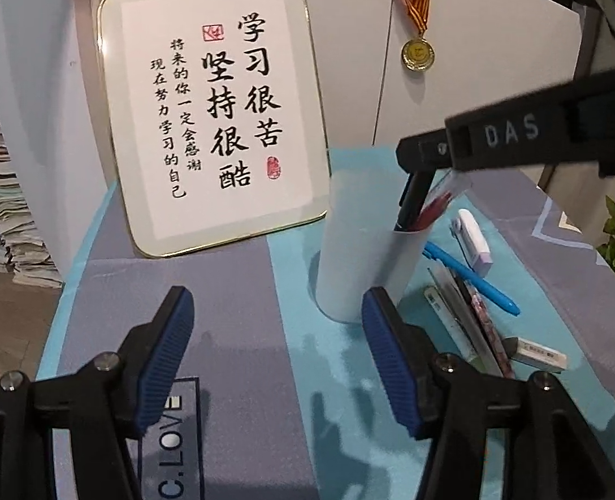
The spot at pixel x=261, y=471 appears at a camera distance of 169 millimeters.
The distance between the camera and the spot at pixel x=372, y=206 comes out to 232 millimeters.
The spot at pixel x=325, y=372 sits 224 millimeters from the camera.
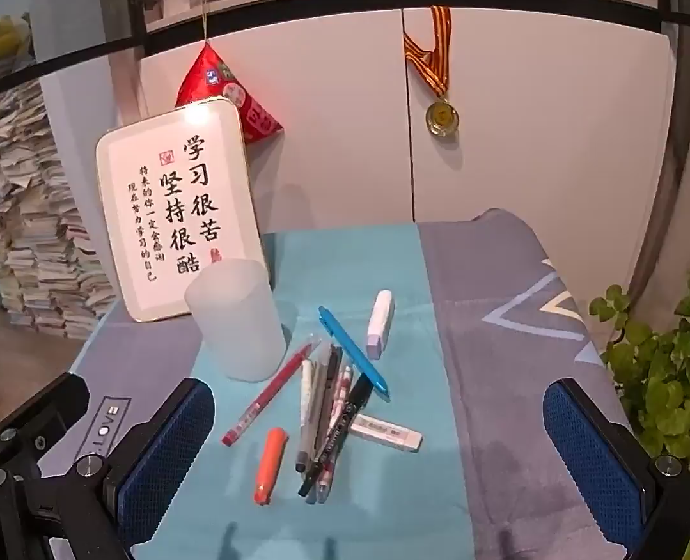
The spot at pixel x=610, y=29 appears at a camera distance of 467 millimeters.
The distance between the camera and the spot at pixel x=119, y=168 comes out to 407 millimeters.
The spot at pixel x=449, y=413 sits 303 millimeters from the camera.
